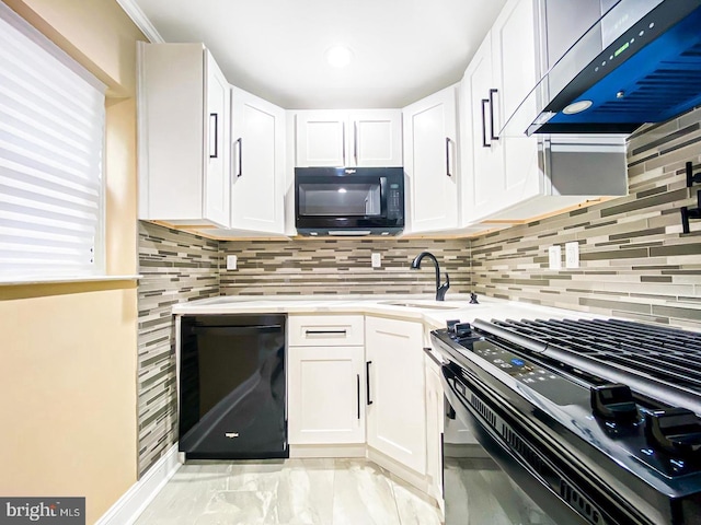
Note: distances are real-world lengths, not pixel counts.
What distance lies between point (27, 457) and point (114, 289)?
24.5 inches

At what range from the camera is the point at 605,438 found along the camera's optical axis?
0.37m

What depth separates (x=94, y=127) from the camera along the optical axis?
1.38 metres

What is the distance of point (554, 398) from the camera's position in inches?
19.1

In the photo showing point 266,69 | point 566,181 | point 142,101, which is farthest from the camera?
point 266,69

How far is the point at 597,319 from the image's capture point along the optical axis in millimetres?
1107

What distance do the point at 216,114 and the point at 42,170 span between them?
794mm

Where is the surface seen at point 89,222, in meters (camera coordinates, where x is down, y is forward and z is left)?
(-0.18, 1.35, 1.15)

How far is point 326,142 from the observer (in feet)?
6.84

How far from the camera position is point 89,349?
1219mm

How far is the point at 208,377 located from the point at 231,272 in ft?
2.83

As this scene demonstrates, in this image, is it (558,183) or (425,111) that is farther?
(425,111)

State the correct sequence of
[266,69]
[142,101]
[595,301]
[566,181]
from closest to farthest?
[566,181] < [595,301] < [142,101] < [266,69]

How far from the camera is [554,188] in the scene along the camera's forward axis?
1.06m

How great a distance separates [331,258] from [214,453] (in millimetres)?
1423

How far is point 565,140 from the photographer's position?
106 centimetres

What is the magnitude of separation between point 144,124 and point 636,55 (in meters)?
1.86

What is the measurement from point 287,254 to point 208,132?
1.03m

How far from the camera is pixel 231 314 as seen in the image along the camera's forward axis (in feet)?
5.75

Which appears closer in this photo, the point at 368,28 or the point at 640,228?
the point at 640,228

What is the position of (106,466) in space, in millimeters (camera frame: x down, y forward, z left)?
(853, 1285, 1018)

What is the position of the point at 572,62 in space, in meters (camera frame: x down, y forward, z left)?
(-0.50, 0.77, -0.56)

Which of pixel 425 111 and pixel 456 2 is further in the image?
pixel 425 111
